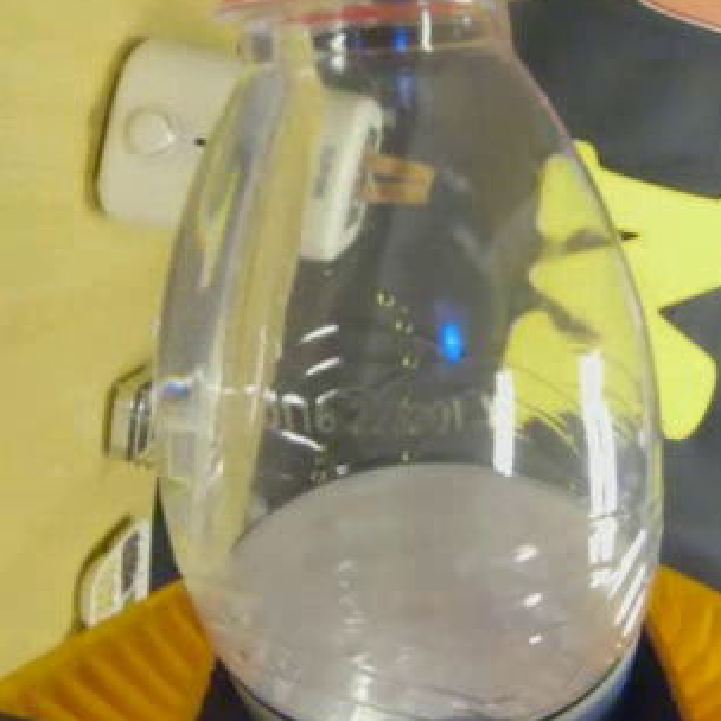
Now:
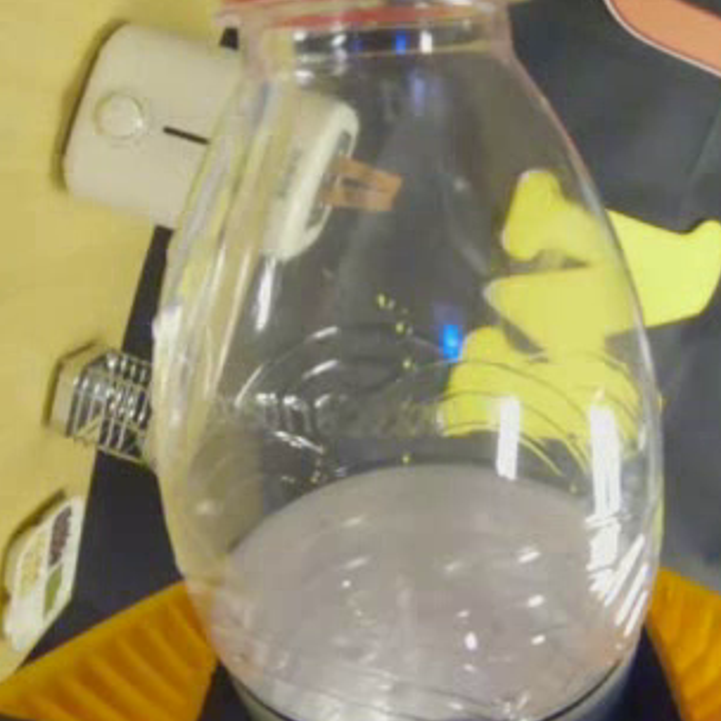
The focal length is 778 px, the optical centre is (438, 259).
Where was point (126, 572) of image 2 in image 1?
hidden
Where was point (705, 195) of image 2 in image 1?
out of view
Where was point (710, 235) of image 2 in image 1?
out of view
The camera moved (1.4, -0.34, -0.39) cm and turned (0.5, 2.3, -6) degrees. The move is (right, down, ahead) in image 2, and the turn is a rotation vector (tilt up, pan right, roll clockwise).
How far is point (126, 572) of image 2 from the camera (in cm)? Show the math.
In image 1: hidden, so can't triangulate
Estimated depth ≈ 83.8 cm
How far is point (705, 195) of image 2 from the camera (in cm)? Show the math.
In image 1: out of view, so can't triangulate
Estimated depth ≈ 89.9 cm
